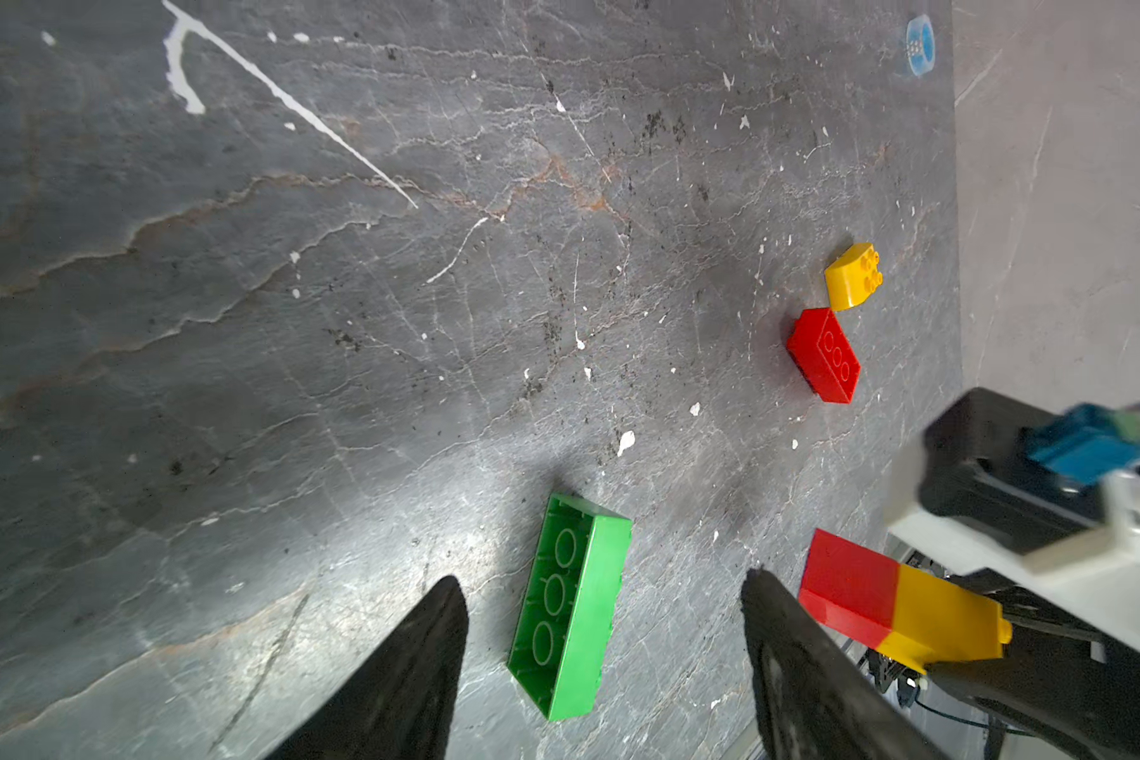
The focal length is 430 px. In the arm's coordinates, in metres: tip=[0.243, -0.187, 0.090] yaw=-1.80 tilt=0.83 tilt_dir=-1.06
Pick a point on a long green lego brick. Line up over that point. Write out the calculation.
Long green lego brick: pixel (563, 631)
Going straight down, the gripper lands at: (474, 520)
Error right in the image ≈ 0.025 m
Error up in the image ≈ -0.036 m
Image right, in the arm's axes = (cos(yaw), sin(yaw)) = (cos(-1.80), sin(-1.80)) = (-0.227, -0.974)
Image up, in the arm's axes = (-sin(yaw), cos(yaw)) = (0.974, -0.227)
Move = error right · image right + error up · image up = 0.025 · (-0.227, -0.974) + (-0.036) · (0.974, -0.227) = (-0.041, -0.016) m
New position = tip + move = (0.243, -0.187) + (-0.041, -0.016) = (0.202, -0.203) m
Distance to move = √((-0.041)² + (-0.016)²) = 0.044 m
Lined up already (within 0.02 m)? 0.044 ≥ 0.02, so no
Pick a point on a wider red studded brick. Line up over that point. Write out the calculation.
Wider red studded brick: pixel (821, 349)
Going straight down, the gripper lands at: (474, 520)
Error right in the image ≈ 0.225 m
Error up in the image ≈ 0.067 m
Image right, in the arm's axes = (cos(yaw), sin(yaw)) = (cos(-1.80), sin(-1.80)) = (-0.227, -0.974)
Image up, in the arm's axes = (-sin(yaw), cos(yaw)) = (0.974, -0.227)
Move = error right · image right + error up · image up = 0.225 · (-0.227, -0.974) + 0.067 · (0.974, -0.227) = (0.014, -0.234) m
New position = tip + move = (0.243, -0.187) + (0.014, -0.234) = (0.257, -0.421) m
Distance to move = √(0.014² + (-0.234)²) = 0.234 m
Lined up already (within 0.02 m)? 0.234 ≥ 0.02, so no
